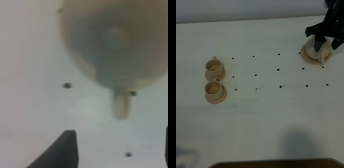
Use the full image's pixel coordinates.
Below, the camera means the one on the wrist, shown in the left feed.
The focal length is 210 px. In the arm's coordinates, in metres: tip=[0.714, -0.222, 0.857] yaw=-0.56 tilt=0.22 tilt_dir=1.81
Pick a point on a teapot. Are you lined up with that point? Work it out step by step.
Teapot: pixel (120, 42)
Where the gripper would land: (128, 88)
Error right in the picture ~ -0.009 m
Error up in the picture ~ 0.049 m
Picture right, in the arm's axes = (cos(yaw), sin(yaw)) = (cos(-0.56), sin(-0.56)) = (0.847, -0.531)
Picture up, in the arm's axes = (-sin(yaw), cos(yaw)) = (0.531, 0.847)
Move = error right * picture right + error up * picture up = -0.009 * (0.847, -0.531) + 0.049 * (0.531, 0.847) = (0.018, 0.046) m
Goal = tip + move = (0.714, -0.222) + (0.018, 0.046) = (0.732, -0.176) m
Distance to move = sqrt(0.018**2 + 0.046**2) = 0.049 m
Lined up (within 0.02 m)? 0.049 >= 0.02, so no
